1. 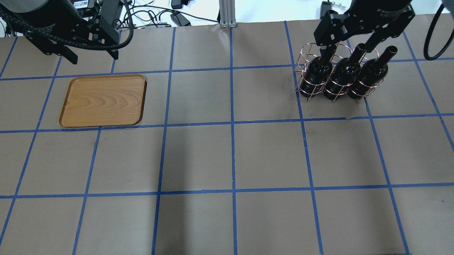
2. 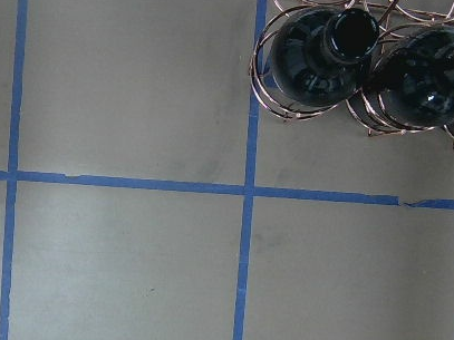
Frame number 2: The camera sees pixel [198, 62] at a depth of 53.0 cm.
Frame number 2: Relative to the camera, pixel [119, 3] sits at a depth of 53.0 cm.
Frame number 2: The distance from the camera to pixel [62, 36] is 53.1 cm.
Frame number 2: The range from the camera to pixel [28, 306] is 53.6 cm.
